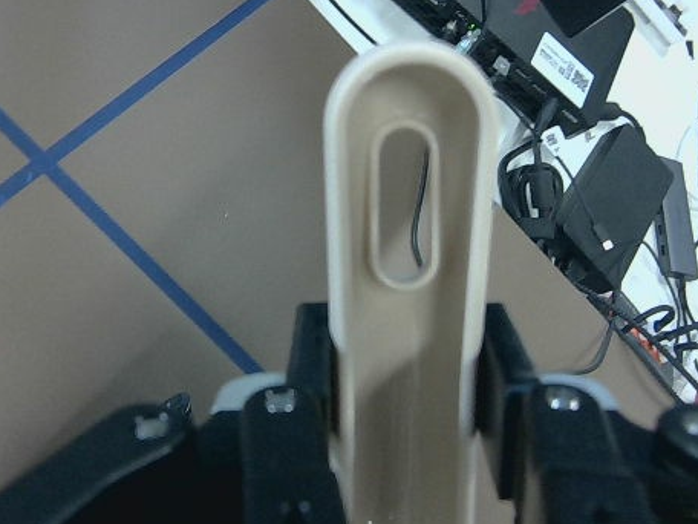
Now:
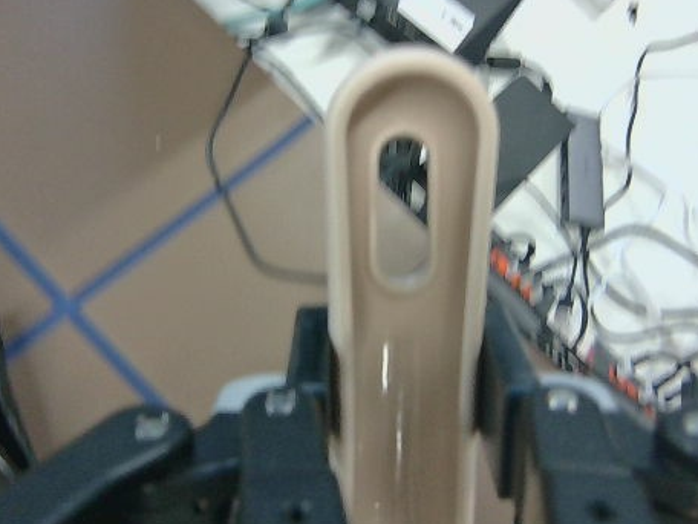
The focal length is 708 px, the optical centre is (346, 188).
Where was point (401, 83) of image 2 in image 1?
moved
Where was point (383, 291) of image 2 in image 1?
moved
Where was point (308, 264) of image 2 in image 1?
hidden
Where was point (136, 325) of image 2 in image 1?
hidden
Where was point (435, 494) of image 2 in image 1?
moved
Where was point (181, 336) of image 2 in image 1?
hidden
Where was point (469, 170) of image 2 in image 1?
moved
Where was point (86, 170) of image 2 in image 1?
[297, 275]
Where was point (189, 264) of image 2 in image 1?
hidden
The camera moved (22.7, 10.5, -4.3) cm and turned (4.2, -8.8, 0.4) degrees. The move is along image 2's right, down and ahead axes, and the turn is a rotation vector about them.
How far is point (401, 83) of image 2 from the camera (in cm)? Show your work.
Same point in image 1: it moved, so can't triangulate
Depth ≈ 13.9 cm
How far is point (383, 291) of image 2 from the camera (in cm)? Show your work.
Same point in image 1: it moved, so can't triangulate
Depth ≈ 15.8 cm
